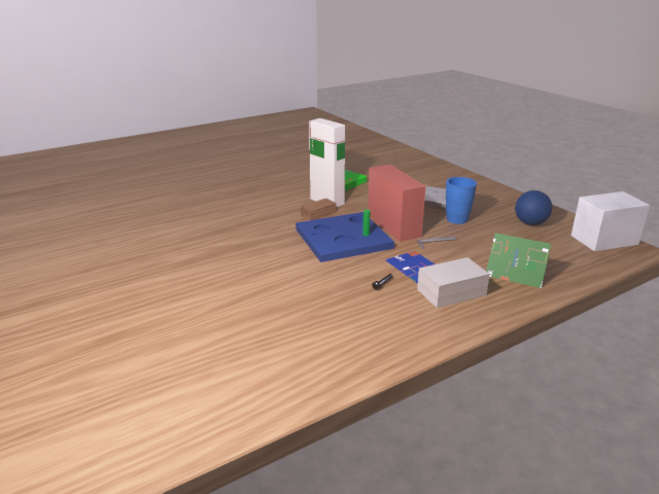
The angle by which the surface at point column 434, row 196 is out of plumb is 89 deg.
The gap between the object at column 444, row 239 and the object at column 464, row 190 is 5.4 cm.
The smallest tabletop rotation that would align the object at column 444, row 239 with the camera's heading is 80 deg.
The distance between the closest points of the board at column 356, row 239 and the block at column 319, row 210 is 2.2 cm.
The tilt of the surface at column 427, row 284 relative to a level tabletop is 89 deg.
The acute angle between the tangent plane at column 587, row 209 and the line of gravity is 1 deg.
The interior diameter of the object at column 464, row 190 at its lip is 4.0 cm.
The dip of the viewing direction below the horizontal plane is 28 deg.
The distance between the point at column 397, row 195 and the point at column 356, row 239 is 9.0 cm.
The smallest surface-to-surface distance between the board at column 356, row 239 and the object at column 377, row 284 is 7.5 cm.
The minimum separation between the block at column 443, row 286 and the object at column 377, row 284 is 3.9 cm.
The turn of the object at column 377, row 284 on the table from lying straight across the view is 50 deg.
